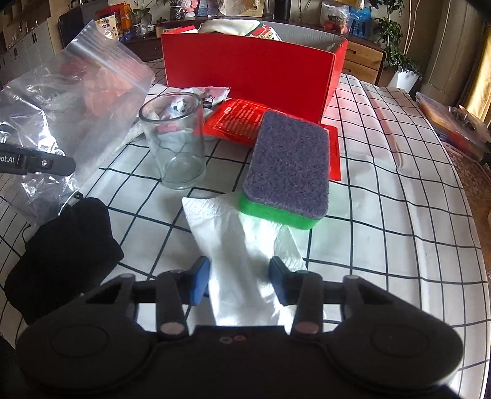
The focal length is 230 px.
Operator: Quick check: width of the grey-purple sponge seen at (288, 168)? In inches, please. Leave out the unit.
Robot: 2.6
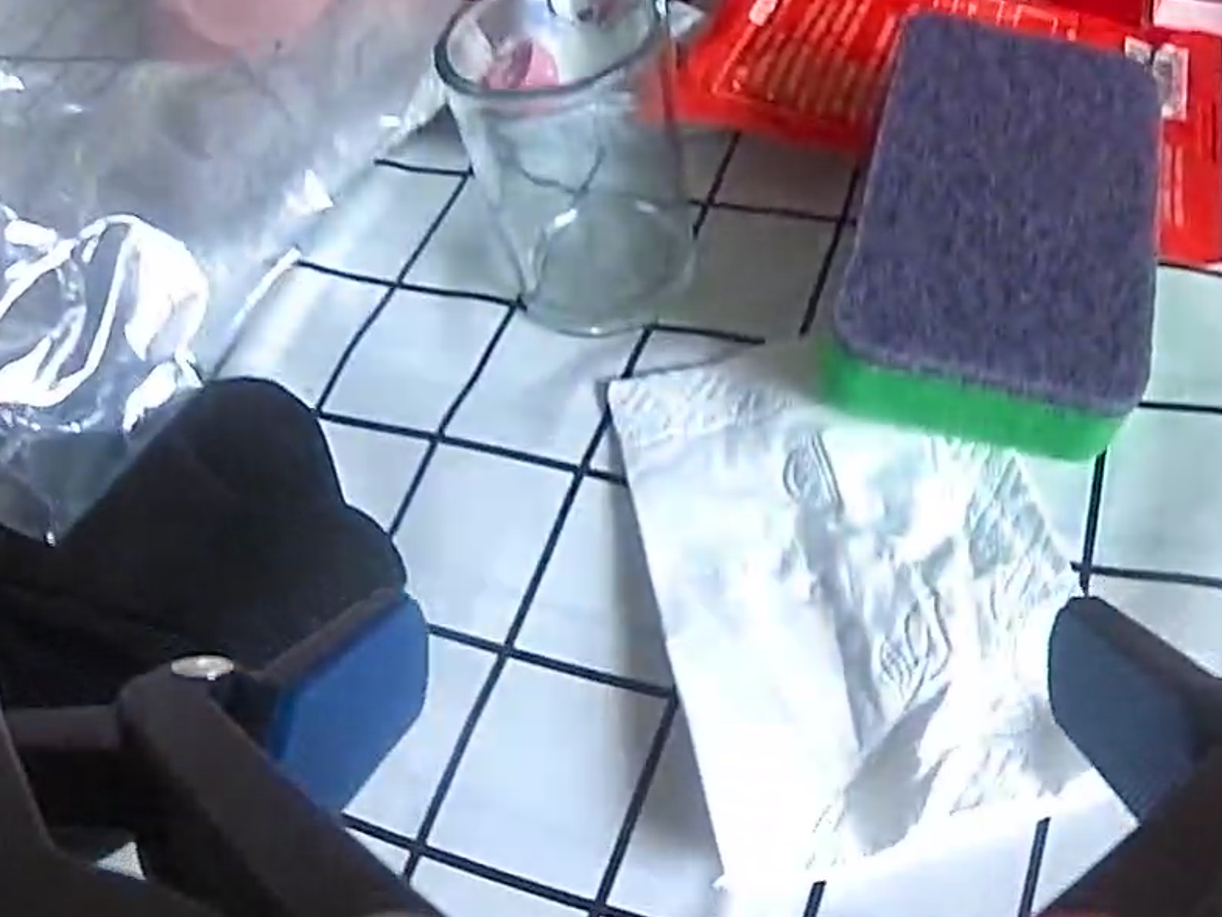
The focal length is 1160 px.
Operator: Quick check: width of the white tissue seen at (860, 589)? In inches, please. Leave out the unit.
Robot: 3.3
